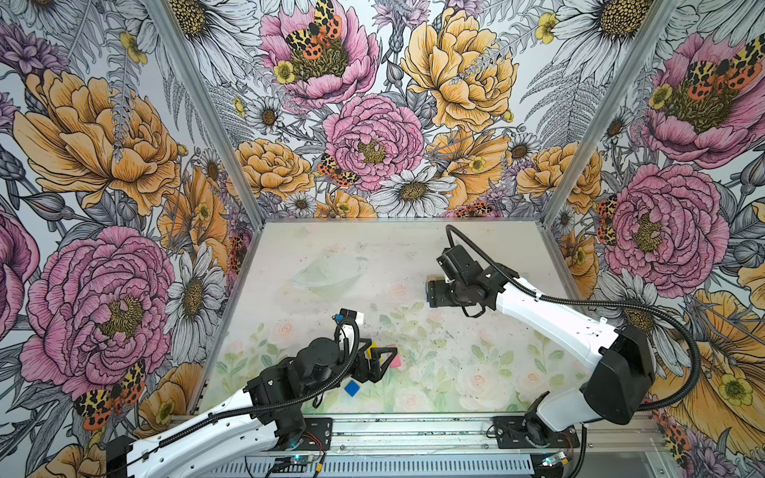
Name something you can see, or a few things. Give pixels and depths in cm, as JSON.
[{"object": "blue wood cube near rail", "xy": [352, 388], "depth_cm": 82.1}, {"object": "white vented cable duct", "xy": [375, 467], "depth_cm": 71.8}]
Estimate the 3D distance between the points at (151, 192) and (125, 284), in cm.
21.8
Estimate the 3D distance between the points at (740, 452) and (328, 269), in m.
1.083
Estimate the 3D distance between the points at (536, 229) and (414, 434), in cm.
88.3
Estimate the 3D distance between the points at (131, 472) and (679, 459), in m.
1.101
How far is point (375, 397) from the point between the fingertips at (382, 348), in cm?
19.0
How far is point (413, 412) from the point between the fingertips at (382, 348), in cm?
21.9
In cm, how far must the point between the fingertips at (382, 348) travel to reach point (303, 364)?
24.1
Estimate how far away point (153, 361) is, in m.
0.720
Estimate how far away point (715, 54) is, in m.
0.628
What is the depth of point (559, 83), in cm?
87.7
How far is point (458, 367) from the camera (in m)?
0.865
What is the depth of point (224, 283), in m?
1.035
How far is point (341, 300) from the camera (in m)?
1.034
